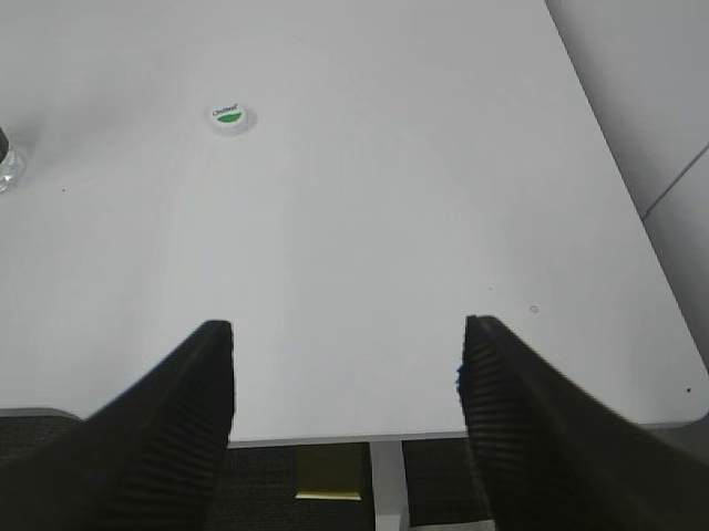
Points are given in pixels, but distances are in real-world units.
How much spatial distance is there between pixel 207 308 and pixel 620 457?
0.342 meters

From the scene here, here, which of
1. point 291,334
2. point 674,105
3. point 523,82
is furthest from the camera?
point 523,82

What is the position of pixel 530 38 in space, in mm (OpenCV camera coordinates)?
(174, -209, 552)

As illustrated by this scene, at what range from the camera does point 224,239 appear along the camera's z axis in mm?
412

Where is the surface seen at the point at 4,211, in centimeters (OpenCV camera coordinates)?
(-26.9, -2.5, 41.9)

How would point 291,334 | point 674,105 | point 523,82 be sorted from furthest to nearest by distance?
point 523,82 > point 674,105 > point 291,334

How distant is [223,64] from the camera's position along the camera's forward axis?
519mm

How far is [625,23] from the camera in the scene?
19.11 inches

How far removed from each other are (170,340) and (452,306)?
7.69 inches

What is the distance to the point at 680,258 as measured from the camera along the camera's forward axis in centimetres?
43.4

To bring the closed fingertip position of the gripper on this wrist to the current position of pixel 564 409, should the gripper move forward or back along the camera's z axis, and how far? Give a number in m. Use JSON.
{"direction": "back", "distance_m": 0.040}

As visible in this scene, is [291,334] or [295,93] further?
[295,93]

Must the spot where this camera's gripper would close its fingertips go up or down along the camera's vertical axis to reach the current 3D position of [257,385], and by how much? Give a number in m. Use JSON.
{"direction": "down", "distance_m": 0.065}

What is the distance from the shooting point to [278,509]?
931 millimetres

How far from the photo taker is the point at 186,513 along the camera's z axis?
89 mm

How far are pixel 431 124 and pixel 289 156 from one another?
0.129 meters

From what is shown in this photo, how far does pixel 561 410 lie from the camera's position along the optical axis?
8.1cm

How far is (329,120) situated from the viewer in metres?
0.482

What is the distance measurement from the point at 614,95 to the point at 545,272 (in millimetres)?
211

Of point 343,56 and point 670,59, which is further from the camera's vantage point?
point 343,56

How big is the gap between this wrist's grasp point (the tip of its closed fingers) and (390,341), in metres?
0.253

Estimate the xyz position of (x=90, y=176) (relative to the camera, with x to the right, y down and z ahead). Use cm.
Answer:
(-21.5, -5.5, 44.1)

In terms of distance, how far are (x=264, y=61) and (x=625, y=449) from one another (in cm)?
51.0

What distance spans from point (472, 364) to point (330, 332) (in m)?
0.267

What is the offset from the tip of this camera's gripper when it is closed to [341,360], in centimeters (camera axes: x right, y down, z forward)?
(-0.9, 5.1, 24.1)

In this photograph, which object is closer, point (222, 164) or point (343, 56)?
point (222, 164)

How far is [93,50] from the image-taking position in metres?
0.524
